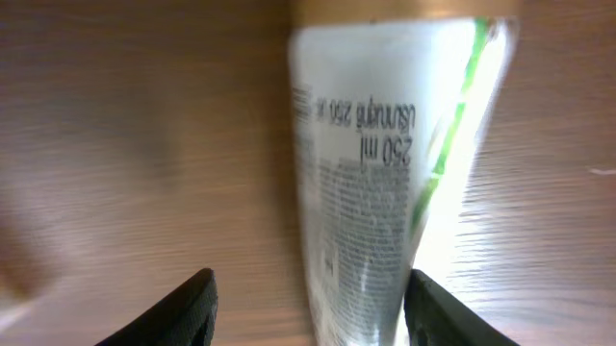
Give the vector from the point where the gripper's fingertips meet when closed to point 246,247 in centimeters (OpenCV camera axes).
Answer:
(-2.5, -0.2, 4.0)

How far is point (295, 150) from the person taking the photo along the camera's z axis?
116 mm

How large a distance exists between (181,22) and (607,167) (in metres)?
0.16

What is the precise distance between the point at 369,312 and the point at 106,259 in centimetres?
11.8

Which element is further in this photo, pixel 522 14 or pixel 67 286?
pixel 67 286

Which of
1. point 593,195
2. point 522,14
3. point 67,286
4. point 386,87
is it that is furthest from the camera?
point 67,286

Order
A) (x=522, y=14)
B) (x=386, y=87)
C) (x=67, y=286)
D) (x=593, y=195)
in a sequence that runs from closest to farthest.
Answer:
(x=386, y=87), (x=522, y=14), (x=593, y=195), (x=67, y=286)

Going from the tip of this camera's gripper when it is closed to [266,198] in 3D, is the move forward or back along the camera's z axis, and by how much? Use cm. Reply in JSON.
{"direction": "forward", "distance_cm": 3.0}

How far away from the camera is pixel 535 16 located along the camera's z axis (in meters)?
0.10

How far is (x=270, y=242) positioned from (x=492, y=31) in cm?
11.1

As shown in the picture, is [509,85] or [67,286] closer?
[509,85]

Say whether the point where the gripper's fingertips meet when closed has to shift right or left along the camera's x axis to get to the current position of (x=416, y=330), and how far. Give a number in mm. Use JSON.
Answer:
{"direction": "right", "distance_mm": 29}

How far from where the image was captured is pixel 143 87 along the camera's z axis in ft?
0.35

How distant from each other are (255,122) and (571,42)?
107 mm

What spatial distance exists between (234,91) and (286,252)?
0.07m

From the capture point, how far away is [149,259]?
0.452 feet

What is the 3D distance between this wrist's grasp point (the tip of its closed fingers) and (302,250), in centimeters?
4.0

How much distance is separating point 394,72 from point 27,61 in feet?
0.39

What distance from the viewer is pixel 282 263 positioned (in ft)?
0.45

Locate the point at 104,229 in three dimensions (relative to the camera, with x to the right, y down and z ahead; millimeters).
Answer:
(-85, 24, 132)

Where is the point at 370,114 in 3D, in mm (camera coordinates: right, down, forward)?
(16, -14, 75)

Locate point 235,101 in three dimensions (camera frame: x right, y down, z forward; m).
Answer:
(-0.024, -0.025, 0.109)

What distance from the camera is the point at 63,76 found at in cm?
10.7

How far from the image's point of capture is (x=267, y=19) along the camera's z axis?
0.324 feet

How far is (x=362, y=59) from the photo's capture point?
0.07 metres

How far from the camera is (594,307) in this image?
0.478ft

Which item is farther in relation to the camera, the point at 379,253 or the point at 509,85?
the point at 509,85
